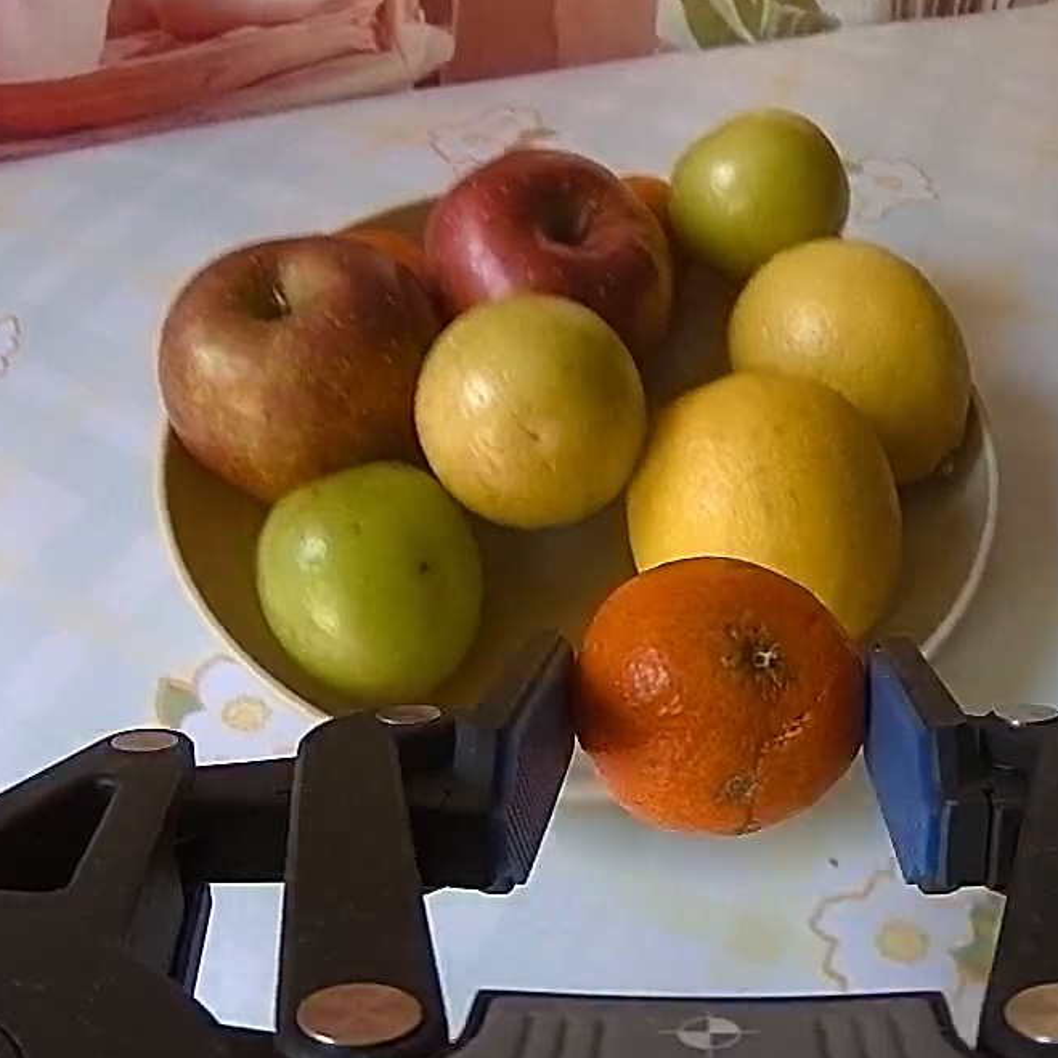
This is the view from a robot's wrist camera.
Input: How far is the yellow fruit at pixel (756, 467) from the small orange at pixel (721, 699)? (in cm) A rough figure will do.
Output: About 10 cm.
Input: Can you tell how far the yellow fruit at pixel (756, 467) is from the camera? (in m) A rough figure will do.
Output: It's about 0.23 m away.
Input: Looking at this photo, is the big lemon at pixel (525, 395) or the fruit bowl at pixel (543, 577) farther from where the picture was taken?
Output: It would be the fruit bowl.
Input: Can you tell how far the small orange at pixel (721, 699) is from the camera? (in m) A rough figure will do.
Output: 0.13 m.
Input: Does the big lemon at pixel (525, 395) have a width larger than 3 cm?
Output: Yes
